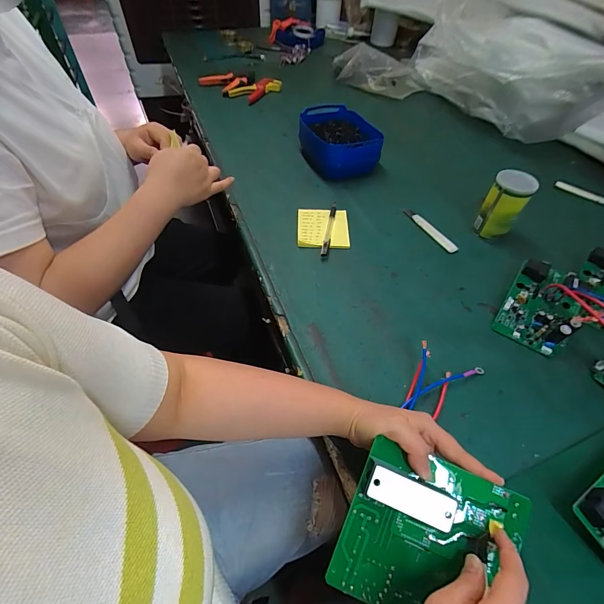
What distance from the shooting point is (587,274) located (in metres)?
0.576

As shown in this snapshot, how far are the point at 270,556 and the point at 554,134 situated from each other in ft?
3.559

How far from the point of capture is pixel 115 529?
18.3 cm

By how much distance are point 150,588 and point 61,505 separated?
0.228 feet

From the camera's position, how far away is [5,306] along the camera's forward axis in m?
0.182

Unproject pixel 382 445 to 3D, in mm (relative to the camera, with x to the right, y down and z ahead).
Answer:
(80, 143, 338)

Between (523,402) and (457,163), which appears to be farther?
(457,163)

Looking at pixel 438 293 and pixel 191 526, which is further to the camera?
pixel 438 293

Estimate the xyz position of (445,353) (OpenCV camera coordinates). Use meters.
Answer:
(0.205, 0.074, 0.489)

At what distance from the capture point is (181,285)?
0.755 m

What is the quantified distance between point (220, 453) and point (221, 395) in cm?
18.1

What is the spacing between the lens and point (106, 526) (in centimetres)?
18.0

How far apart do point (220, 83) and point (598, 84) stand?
100.8 centimetres

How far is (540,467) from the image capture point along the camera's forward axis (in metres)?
0.402

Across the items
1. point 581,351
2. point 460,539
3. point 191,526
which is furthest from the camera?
point 581,351

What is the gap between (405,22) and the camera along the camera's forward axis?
1.320 meters

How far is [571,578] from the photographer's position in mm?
340

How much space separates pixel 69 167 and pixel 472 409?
611 mm

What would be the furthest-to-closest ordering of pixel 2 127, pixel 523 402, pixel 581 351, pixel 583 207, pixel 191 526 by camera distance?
pixel 583 207 > pixel 581 351 > pixel 523 402 > pixel 2 127 > pixel 191 526

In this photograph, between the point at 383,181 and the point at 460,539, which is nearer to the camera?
the point at 460,539

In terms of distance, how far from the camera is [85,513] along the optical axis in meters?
0.174

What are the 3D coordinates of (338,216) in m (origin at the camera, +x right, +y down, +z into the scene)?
(0.072, -0.170, 0.675)

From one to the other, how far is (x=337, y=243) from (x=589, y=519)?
19.20 inches
